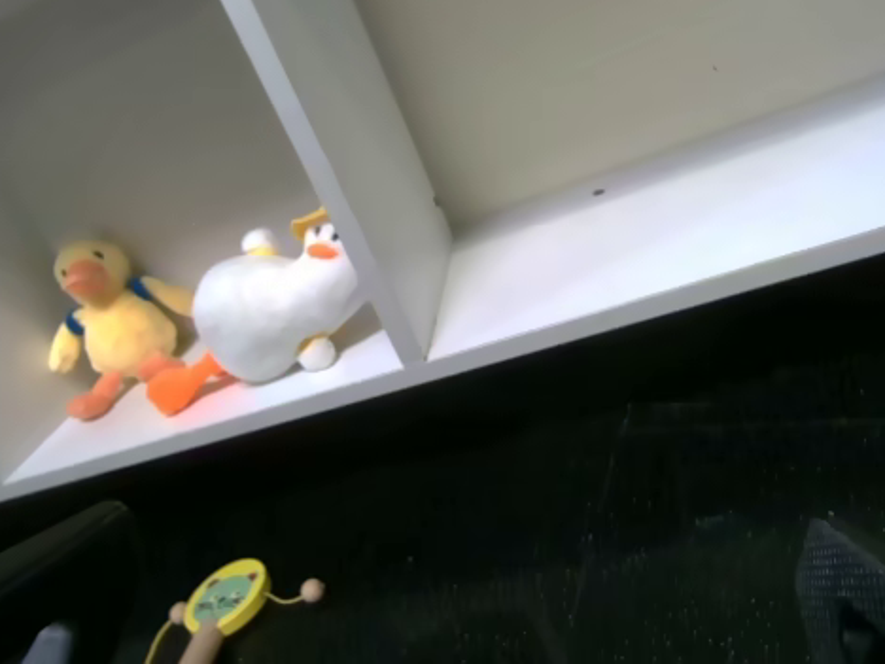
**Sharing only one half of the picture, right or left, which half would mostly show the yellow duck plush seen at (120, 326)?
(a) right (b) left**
(b)

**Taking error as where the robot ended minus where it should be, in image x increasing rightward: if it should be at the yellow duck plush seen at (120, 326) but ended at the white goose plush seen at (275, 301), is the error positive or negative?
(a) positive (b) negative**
(a)

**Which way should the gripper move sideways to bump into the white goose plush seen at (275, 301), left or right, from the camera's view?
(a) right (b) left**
(b)

